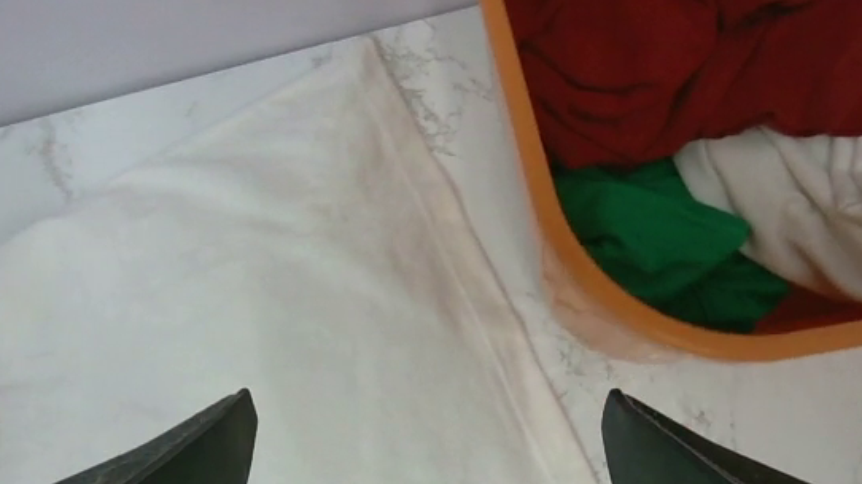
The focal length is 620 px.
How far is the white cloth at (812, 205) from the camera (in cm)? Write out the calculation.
Physical span: about 7.9 cm
Opposite edges: (807, 286), (817, 137)
Span in the image = sqrt((817 - 807)^2 + (286 - 137)^2) = 149 px
Depth = focal length * physical span / span in the image = 620 * 7.9 / 149 = 32.9 cm
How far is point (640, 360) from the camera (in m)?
0.375
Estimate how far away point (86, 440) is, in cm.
41.2
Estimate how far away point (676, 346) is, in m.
0.217
